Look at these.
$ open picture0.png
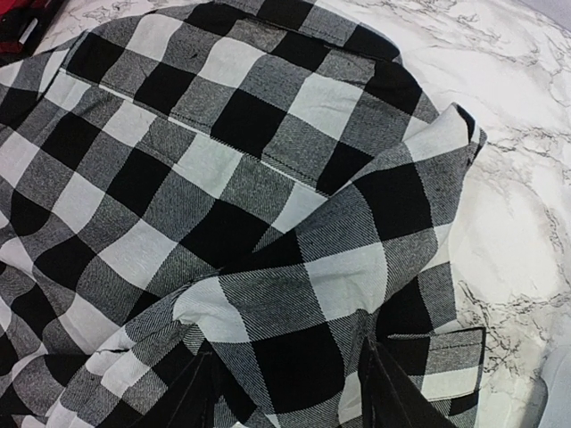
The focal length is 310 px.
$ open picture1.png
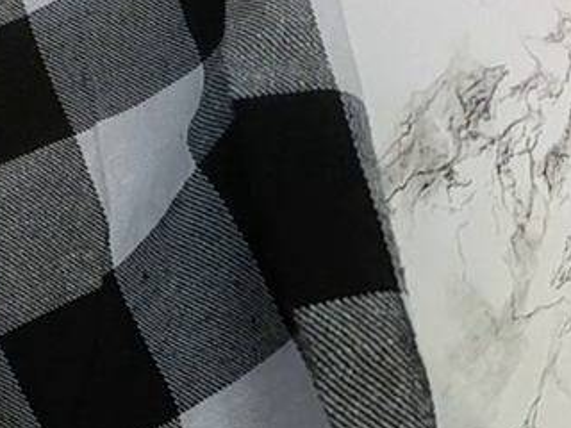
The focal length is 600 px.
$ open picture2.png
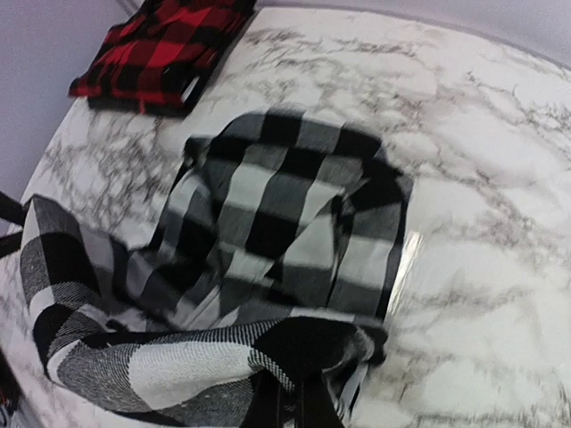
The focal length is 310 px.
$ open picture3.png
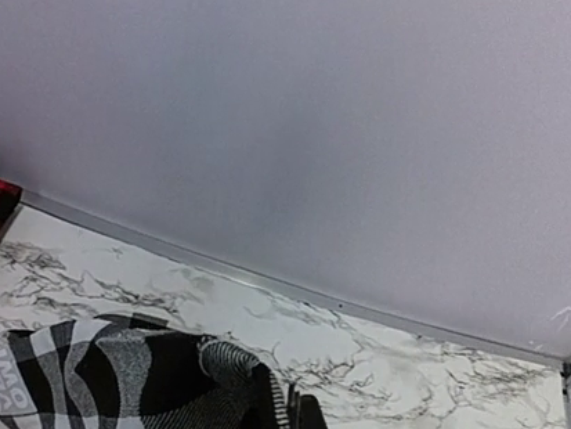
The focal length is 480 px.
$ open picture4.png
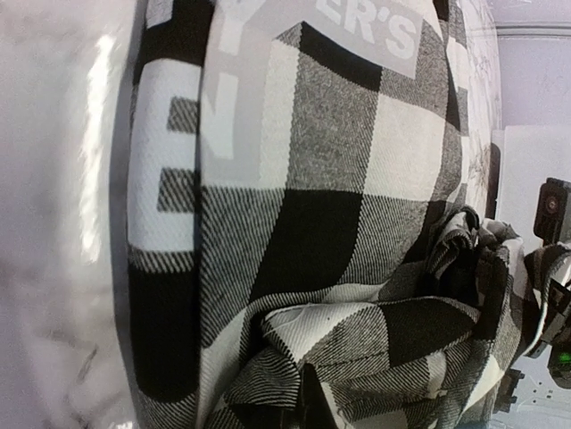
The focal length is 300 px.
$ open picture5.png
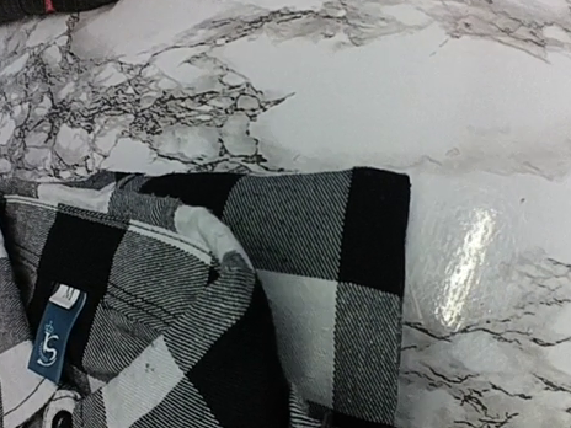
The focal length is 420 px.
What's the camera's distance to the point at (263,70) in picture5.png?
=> 7.9 in
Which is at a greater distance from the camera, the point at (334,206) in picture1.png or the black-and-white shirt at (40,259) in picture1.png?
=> The black-and-white shirt at (40,259) in picture1.png
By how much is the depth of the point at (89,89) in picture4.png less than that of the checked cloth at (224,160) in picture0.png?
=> 5.6 in
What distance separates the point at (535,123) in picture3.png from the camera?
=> 15.5 in
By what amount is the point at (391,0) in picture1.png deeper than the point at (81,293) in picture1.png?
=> 3.1 in
